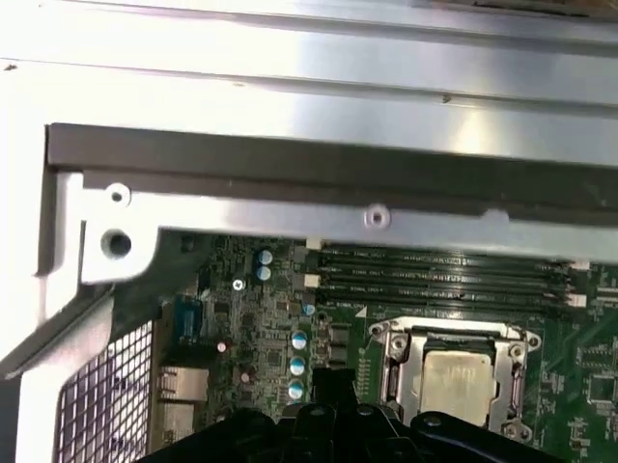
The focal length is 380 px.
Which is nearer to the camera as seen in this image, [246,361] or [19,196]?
[19,196]

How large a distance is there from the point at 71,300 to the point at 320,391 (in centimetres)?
8.9

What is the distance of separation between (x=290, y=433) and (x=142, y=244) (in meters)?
0.066

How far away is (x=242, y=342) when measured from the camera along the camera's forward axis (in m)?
0.223

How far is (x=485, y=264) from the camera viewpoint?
0.729 ft

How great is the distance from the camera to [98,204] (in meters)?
0.074

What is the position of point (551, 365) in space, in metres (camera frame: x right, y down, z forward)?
(0.146, 0.077, 0.226)

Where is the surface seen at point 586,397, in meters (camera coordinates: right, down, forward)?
(0.168, 0.097, 0.227)

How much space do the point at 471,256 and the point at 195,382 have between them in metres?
0.167

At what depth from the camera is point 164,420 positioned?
0.195m

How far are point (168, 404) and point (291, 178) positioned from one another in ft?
0.560

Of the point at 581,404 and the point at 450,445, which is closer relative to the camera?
the point at 450,445

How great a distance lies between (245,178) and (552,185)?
5.9 cm

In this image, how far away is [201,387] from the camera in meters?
0.194

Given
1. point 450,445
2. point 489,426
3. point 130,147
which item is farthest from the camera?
point 489,426

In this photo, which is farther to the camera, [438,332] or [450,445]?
[438,332]

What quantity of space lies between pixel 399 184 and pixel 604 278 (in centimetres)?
22.4

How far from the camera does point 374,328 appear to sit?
0.730ft

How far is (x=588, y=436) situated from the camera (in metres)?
0.228

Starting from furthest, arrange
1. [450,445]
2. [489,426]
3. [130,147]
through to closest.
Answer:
[489,426] → [450,445] → [130,147]

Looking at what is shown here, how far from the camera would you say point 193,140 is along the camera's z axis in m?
0.072

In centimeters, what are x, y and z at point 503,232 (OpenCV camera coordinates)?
(3.8, -0.1, 7.4)

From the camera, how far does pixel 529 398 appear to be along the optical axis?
22.6 centimetres
